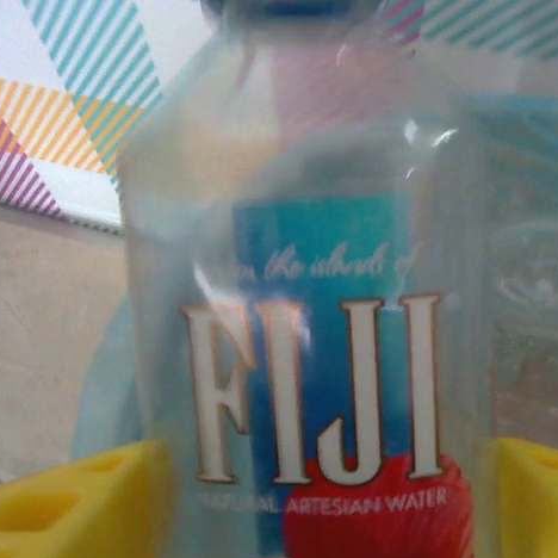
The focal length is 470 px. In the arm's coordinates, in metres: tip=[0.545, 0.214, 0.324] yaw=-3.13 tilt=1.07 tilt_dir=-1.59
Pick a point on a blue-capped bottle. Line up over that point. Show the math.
Blue-capped bottle: at (303, 467)
Where the gripper would land: (327, 464)
Error right in the picture: about -0.004 m
Error up in the picture: about -0.005 m
Picture right, in the arm's axes = (cos(yaw), sin(yaw)) = (cos(-3.13), sin(-3.13)) = (-1.000, -0.012)
Picture up, in the arm's axes = (-sin(yaw), cos(yaw)) = (0.012, -1.000)
Move = error right * picture right + error up * picture up = -0.004 * (-1.000, -0.012) + (-0.005) * (0.012, -1.000) = (0.004, 0.005) m
Goal = tip + move = (0.545, 0.214) + (0.004, 0.005) = (0.549, 0.219) m
Distance to move = sqrt(0.004^2 + 0.005^2) = 0.006 m
Lined up before moving (within 0.02 m)? 0.006 < 0.02, so yes
